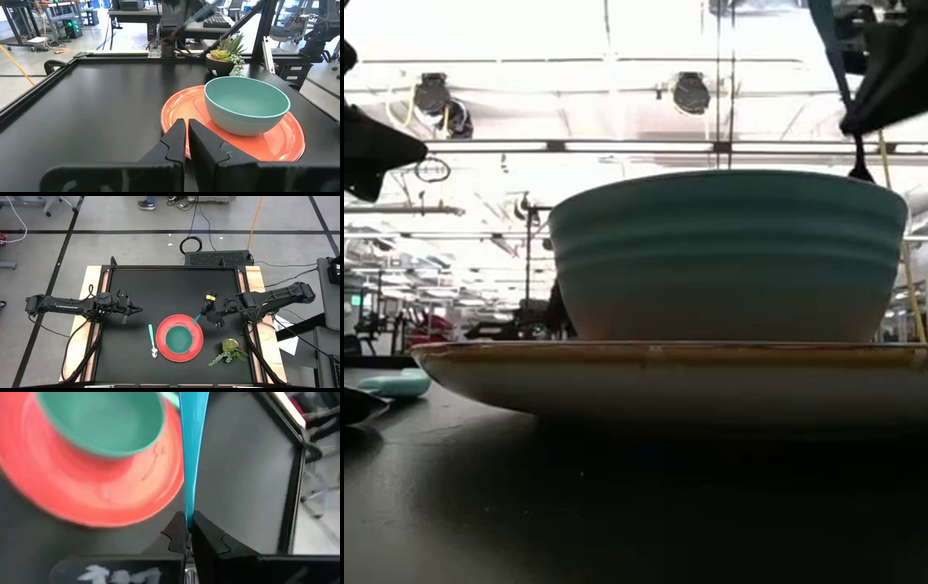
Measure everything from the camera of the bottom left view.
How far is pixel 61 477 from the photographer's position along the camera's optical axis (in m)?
0.220

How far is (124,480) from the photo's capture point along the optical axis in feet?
0.851

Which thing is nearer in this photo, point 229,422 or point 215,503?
point 215,503

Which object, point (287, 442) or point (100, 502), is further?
point (287, 442)

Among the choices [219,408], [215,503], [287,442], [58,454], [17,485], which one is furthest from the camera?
[287,442]

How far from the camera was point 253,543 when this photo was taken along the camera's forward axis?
38.8 cm

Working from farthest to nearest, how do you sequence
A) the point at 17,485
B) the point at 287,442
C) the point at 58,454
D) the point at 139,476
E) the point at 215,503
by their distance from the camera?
1. the point at 287,442
2. the point at 215,503
3. the point at 139,476
4. the point at 58,454
5. the point at 17,485

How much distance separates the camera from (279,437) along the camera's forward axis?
541 mm

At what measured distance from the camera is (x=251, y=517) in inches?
15.85

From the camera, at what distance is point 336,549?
6.844ft

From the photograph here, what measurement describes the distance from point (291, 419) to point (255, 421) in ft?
0.626

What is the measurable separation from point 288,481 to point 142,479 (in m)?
0.468

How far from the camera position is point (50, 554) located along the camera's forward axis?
8.00 inches

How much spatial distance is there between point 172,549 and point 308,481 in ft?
8.862

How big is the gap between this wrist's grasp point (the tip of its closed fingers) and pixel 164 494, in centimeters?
16.9

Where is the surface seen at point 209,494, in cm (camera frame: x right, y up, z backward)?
(8.0, -1.4, -35.6)

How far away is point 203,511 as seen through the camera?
0.338 m

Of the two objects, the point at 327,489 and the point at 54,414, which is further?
the point at 327,489

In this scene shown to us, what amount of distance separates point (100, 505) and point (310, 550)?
2.361m

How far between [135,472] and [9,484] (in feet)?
0.506

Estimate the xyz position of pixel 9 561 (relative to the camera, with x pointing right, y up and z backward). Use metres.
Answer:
(-0.176, -0.080, -0.185)

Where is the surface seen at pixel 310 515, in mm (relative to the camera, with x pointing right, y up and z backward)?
(1638, -321, -1978)

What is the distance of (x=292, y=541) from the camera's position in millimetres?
435

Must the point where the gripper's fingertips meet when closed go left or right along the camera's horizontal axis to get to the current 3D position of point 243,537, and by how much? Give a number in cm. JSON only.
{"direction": "right", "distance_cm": 15.1}

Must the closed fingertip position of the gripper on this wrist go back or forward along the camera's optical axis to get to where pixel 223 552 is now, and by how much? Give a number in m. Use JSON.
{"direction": "back", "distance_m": 0.052}

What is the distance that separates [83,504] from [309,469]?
2639 mm

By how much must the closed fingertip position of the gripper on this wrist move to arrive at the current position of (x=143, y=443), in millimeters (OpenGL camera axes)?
(-49, 80, -128)
